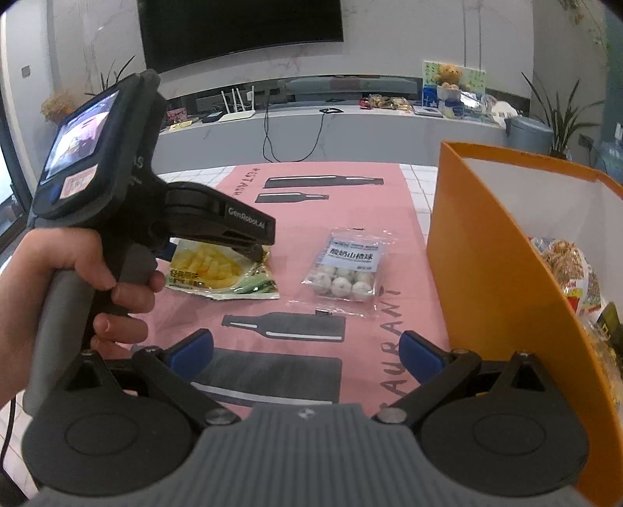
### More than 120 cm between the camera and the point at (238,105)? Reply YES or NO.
YES

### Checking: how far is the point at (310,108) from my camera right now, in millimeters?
1369 mm, roughly.

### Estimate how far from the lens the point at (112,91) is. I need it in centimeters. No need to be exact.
Its depth is about 11 cm.

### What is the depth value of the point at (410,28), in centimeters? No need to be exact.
109 cm, roughly.

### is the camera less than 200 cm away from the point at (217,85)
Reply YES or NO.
YES

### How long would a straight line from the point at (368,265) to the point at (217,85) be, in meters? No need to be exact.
Around 1.68 m, point to point.

